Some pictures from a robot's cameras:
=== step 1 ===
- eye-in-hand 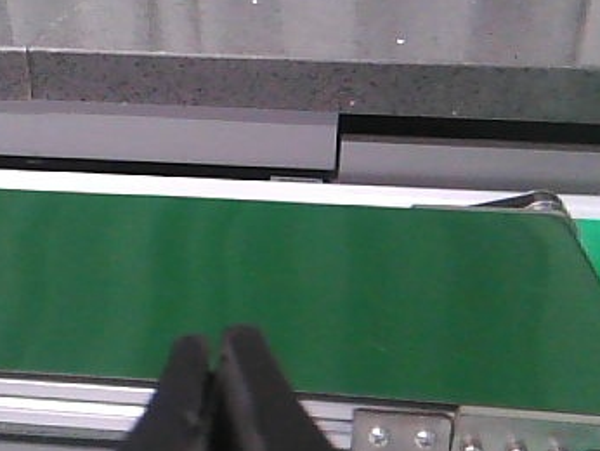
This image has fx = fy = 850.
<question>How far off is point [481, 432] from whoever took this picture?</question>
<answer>It's roughly 307 mm from the lens.</answer>
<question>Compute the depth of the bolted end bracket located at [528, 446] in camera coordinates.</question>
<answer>Depth: 307 mm.</answer>
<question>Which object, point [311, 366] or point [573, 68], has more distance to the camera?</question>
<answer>That would be point [573, 68].</answer>
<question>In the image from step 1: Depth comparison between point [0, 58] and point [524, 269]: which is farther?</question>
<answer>Point [0, 58], by depth.</answer>
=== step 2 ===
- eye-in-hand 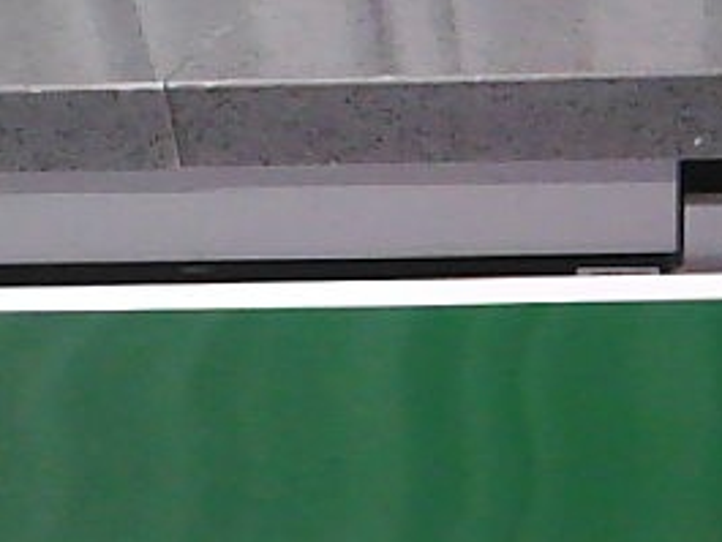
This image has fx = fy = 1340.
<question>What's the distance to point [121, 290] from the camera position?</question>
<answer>It's 645 mm away.</answer>
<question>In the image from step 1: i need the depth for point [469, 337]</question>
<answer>345 mm from the camera.</answer>
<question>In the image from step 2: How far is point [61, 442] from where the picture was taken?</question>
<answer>Somewhere near 382 mm.</answer>
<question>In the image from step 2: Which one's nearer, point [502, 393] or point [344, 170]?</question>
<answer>point [502, 393]</answer>
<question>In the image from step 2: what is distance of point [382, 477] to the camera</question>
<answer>347 mm from the camera.</answer>
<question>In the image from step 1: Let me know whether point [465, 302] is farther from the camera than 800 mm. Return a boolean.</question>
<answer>False</answer>
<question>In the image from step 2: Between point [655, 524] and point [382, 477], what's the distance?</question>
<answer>About 73 mm, straight-line.</answer>
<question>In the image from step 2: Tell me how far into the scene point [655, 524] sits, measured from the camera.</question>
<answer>Looks like 313 mm.</answer>
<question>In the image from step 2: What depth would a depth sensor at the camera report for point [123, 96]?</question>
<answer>It's about 607 mm away.</answer>
